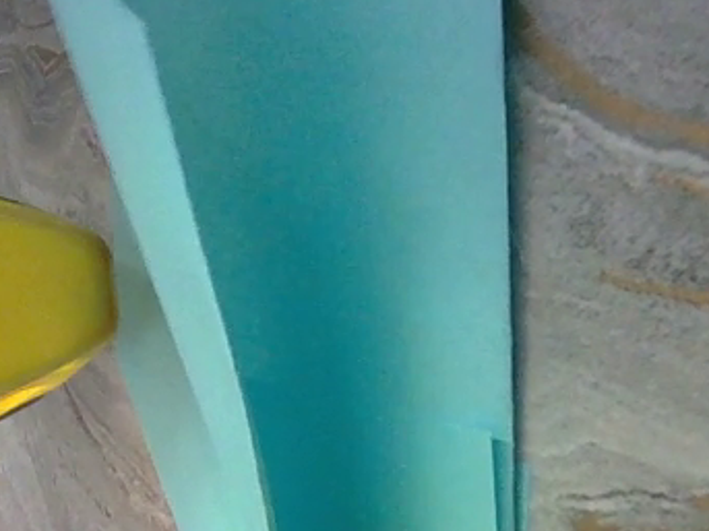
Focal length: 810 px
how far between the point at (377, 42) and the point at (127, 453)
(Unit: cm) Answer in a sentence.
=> A string stretched from the point at (377, 42) to the point at (127, 453) would measure 9.8 cm.
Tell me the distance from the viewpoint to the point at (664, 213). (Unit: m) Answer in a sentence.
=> Relative to the camera, the point at (664, 213) sits at a depth of 0.068 m.
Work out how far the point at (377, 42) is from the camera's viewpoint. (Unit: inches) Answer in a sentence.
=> The point at (377, 42) is at a depth of 3.4 in.
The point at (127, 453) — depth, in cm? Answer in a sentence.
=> Looking through the camera, the point at (127, 453) is about 15.0 cm away.
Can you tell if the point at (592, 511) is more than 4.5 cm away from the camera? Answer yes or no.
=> Yes
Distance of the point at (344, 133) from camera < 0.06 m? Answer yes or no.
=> No
